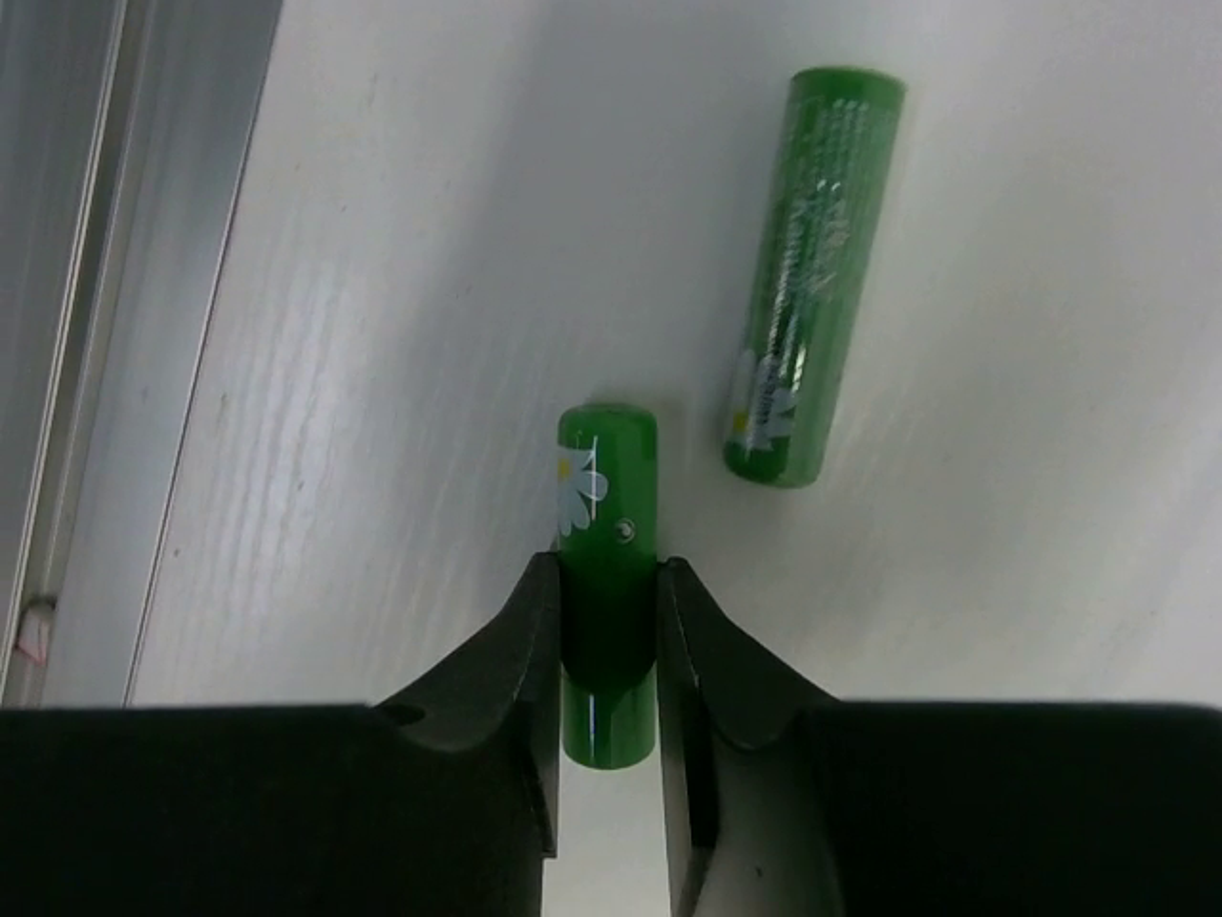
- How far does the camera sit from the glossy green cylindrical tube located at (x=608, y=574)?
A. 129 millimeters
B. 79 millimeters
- A.
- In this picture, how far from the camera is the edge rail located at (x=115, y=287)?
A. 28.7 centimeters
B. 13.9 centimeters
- B.
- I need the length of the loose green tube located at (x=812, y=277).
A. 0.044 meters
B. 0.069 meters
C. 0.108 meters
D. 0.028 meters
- B.
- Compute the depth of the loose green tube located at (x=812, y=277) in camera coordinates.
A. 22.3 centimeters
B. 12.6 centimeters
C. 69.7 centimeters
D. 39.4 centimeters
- B.
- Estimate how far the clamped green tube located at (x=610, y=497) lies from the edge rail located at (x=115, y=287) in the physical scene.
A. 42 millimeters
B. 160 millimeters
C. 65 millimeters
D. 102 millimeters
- D.
